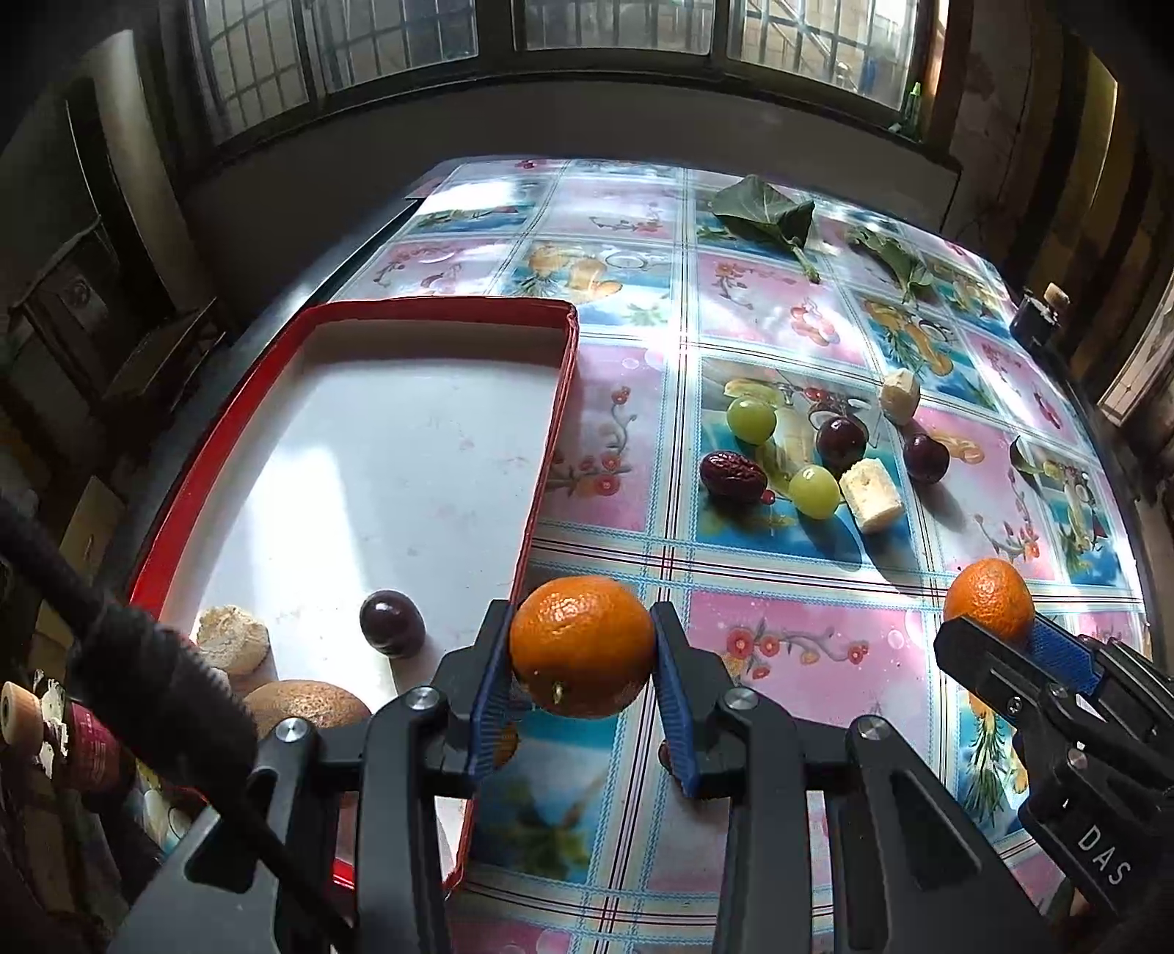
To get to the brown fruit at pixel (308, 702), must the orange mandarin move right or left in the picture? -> Left.
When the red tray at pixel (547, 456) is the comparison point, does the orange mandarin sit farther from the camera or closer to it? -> Closer.
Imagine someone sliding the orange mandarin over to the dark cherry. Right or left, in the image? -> Left.
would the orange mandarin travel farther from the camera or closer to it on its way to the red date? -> Farther.
